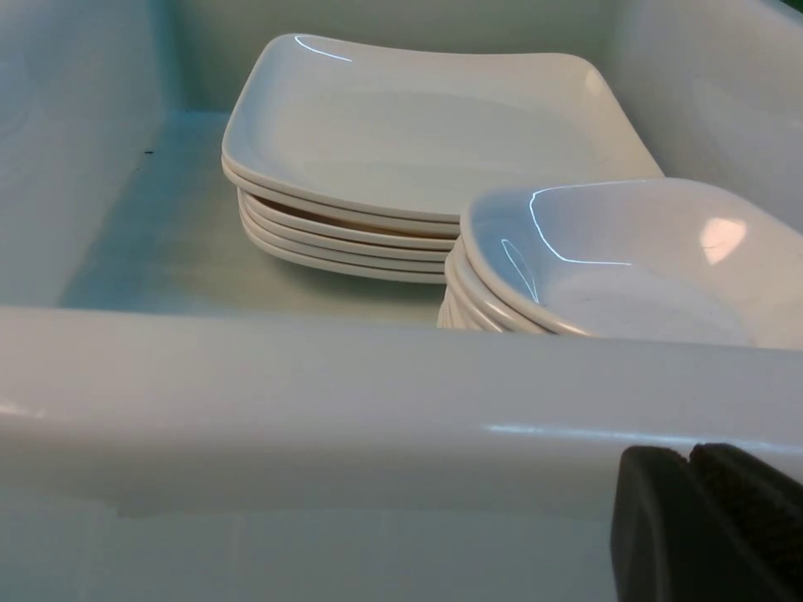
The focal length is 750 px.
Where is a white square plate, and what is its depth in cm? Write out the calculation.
Pixel: (375, 130)
Endpoints: (231, 118), (646, 148)
Size in pixels = √((646 − 231)² + (148 − 118)²) = 416 px
True size ≈ 24.1 cm
Depth = focal length × true size ÷ size in pixels = 750 × 24.1 ÷ 416 = 43.4 cm
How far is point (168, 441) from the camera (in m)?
0.119
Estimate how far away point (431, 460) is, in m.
0.119
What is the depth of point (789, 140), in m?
0.350
